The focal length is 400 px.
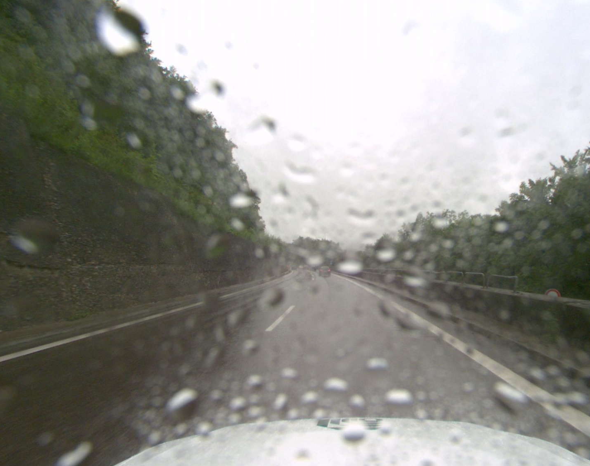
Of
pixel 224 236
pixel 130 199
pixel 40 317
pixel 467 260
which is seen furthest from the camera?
pixel 467 260

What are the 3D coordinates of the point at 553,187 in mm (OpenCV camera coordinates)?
(20615, -3567, 29870)

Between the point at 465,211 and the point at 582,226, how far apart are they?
34.0 meters

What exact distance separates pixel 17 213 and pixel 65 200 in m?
2.28

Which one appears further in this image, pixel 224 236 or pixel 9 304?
pixel 224 236

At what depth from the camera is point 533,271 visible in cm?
2408

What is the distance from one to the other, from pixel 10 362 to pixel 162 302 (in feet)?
30.1

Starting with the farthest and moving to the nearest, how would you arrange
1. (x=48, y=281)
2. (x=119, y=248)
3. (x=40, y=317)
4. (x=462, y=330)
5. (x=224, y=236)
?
(x=224, y=236) > (x=119, y=248) > (x=48, y=281) > (x=40, y=317) > (x=462, y=330)

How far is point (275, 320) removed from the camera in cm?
1121

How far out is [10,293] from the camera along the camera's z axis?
9.82m

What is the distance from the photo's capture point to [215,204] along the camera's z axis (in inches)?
2069

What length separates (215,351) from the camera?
7238 mm

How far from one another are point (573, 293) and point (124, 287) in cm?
2411

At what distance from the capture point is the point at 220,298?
65.0 feet

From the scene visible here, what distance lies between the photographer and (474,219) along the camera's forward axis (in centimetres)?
4374

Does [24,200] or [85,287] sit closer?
[24,200]

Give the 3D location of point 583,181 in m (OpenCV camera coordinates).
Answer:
(16.16, -2.86, 20.82)

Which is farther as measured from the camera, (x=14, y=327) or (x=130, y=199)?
(x=130, y=199)

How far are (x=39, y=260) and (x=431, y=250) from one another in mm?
51952

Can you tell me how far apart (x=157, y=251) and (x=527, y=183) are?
30.9 metres

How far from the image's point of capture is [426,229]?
56665mm

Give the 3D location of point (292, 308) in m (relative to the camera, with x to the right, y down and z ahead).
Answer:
(0.01, 2.75, 14.50)

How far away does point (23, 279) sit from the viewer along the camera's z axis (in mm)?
10360
